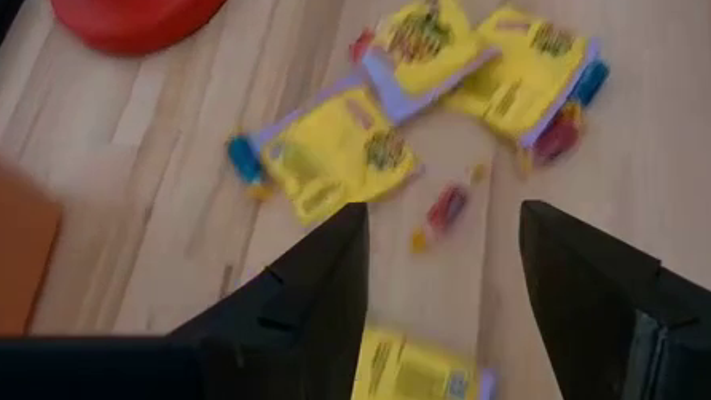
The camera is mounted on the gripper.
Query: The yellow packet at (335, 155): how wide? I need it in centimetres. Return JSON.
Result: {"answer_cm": 7.2}
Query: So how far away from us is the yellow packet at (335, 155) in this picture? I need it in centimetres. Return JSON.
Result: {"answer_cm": 30.4}
